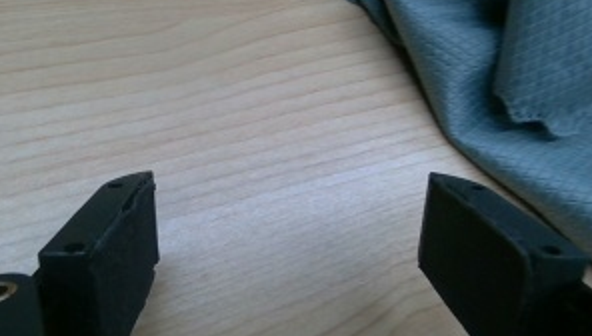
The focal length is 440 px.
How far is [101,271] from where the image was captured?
64 millimetres

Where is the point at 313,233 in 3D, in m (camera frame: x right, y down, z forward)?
(0.004, 0.018, 0.123)

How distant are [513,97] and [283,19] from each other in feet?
0.278

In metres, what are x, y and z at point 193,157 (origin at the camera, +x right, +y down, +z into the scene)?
(-0.031, -0.003, 0.128)

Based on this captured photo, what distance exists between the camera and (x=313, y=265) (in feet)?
0.386

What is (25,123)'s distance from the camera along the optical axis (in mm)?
123

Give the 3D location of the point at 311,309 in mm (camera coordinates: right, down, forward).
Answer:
(4, 36, 111)

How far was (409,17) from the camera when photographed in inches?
6.07

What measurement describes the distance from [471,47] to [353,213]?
0.069 metres

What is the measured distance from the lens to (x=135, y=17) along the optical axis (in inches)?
6.12

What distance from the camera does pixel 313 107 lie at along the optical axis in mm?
148

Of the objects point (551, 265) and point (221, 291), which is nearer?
point (551, 265)

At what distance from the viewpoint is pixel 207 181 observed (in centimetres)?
12.5

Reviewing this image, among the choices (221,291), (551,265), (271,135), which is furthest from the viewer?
(271,135)

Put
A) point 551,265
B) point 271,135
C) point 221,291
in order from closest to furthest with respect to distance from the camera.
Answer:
point 551,265 < point 221,291 < point 271,135

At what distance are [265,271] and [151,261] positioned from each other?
32 millimetres

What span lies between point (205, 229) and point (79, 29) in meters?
0.089

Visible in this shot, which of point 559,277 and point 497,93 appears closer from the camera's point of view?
point 559,277

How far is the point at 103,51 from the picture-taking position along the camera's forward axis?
144 mm

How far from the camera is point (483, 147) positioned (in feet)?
0.478

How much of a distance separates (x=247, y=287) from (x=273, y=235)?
0.017m

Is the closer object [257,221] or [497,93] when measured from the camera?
[257,221]

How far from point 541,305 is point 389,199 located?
66 millimetres
